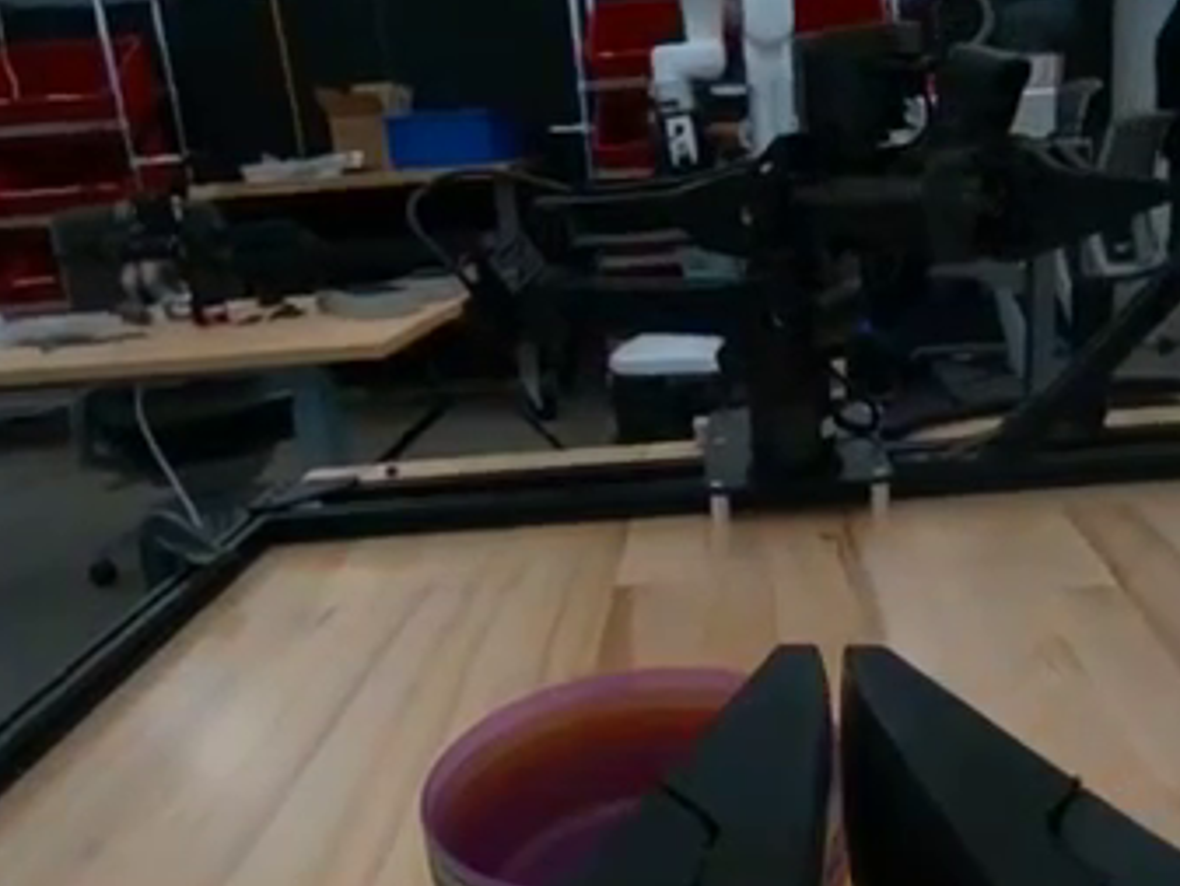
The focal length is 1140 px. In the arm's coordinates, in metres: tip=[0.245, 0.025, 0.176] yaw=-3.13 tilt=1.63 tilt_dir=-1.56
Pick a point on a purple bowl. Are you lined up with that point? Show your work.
Purple bowl: pixel (582, 789)
Going straight down, the gripper lands: below the image
Gap right in the image ~ -0.075 m
Gap up in the image ~ 0.230 m
Image right, in the arm's axes = (cos(yaw), sin(yaw)) = (cos(-3.13), sin(-3.13)) = (-1.000, -0.012)
Image up, in the arm's axes = (-sin(yaw), cos(yaw)) = (0.012, -1.000)
Move = gap right * image right + gap up * image up = -0.075 * (-1.000, -0.012) + 0.230 * (0.012, -1.000) = (0.078, -0.229) m
New position = tip + move = (0.245, 0.025) + (0.078, -0.229) = (0.323, -0.204) m
Distance to move = sqrt(0.078**2 + (-0.229)**2) = 0.242 m
Lined up (within 0.02 m)? 0.242 >= 0.02, so no
